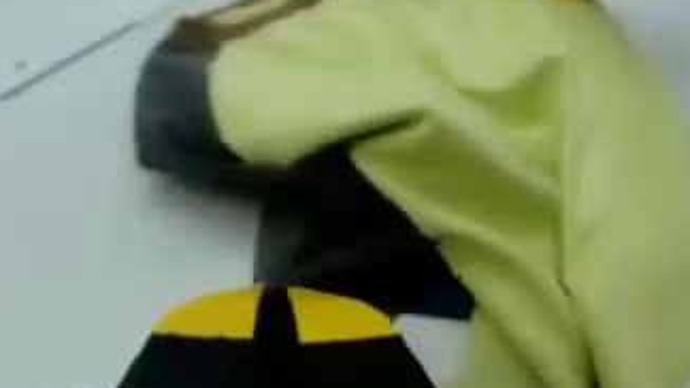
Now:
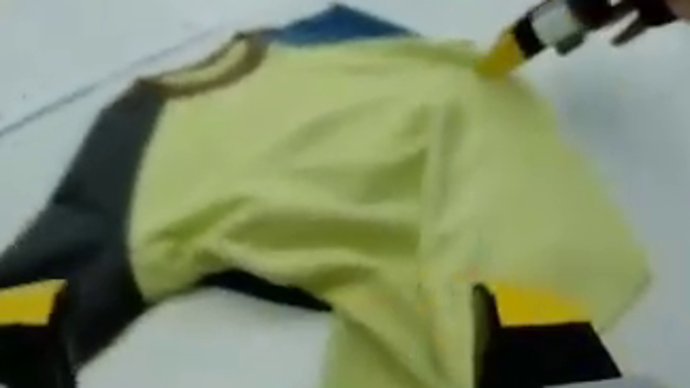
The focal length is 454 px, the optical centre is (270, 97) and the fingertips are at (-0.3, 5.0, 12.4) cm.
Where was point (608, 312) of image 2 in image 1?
out of view
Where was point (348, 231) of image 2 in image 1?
[463, 185]
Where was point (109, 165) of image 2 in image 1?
[169, 117]
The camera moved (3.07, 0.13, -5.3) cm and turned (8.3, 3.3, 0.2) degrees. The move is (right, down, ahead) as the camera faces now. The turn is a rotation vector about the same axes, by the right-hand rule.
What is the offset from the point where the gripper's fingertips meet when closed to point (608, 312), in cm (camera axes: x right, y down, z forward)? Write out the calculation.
Match in image 1: out of view, so can't triangulate
Estimated depth ~ 16.3 cm
Right of the camera ~ 17.2 cm
Down from the camera ~ 10.9 cm
Offset = (right, down, depth) - fingertips = (17.2, 10.9, 16.3) - (-0.3, 5.0, 12.4) = (17.5, 5.9, 3.9) cm
If I closed now, would that point be between the fingertips? no
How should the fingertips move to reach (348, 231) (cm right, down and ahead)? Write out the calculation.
Match in image 1: (463, 185)
Lens distortion: too large to triangulate
Estimated depth ~ 21.2 cm
Right of the camera ~ 3.8 cm
Down from the camera ~ 6.5 cm
Offset = (right, down, depth) - fingertips = (3.8, 6.5, 21.2) - (-0.3, 5.0, 12.4) = (4.1, 1.5, 8.8) cm
If I closed now, would that point be between the fingertips? no
